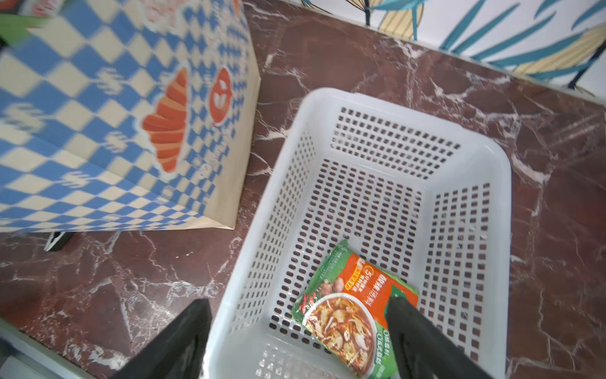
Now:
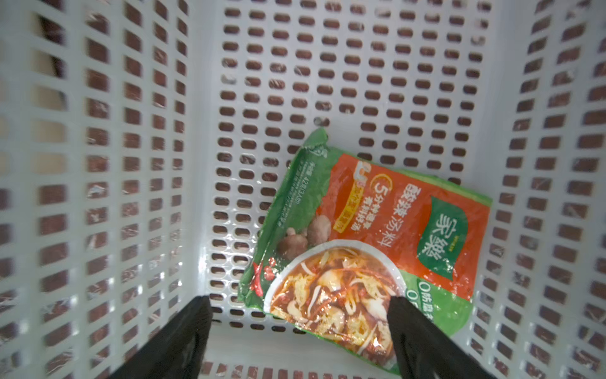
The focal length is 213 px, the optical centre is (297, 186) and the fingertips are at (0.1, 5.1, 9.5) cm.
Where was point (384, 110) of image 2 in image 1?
[373, 238]
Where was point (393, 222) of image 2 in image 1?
[373, 292]
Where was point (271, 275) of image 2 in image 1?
[312, 302]
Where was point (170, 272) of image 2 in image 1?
[262, 294]
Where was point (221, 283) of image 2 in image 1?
[282, 303]
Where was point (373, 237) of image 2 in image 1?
[362, 297]
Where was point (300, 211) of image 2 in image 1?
[331, 273]
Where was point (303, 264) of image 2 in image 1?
[327, 301]
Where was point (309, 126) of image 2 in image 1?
[340, 237]
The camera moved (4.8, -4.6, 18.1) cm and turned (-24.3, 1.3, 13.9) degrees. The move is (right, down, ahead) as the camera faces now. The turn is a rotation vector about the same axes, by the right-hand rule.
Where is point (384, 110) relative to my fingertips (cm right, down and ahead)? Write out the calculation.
Match in image 1: (373, 238)
Lens distortion: small, but non-square pixels can throw off triangulation
Estimated depth ≈ 13.9 cm
Right of the camera ≈ 5.7 cm
Down from the camera ≈ -4.6 cm
From the fingertips = (right, down, depth) - fingertips = (5.7, -4.6, 13.9) - (0.1, 5.1, 9.5) = (5.6, -9.7, 4.4) cm
Between the fingers? no
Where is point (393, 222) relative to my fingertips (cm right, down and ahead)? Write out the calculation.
Match in image 1: (373, 292)
Lens distortion: small, but non-square pixels can throw off triangulation
Estimated depth ≈ 13.9 cm
Right of the camera ≈ 6.3 cm
Down from the camera ≈ 2.2 cm
From the fingertips = (right, down, depth) - fingertips = (6.3, 2.2, 13.9) - (0.1, 5.1, 9.5) = (6.2, -2.9, 4.4) cm
Between the fingers? no
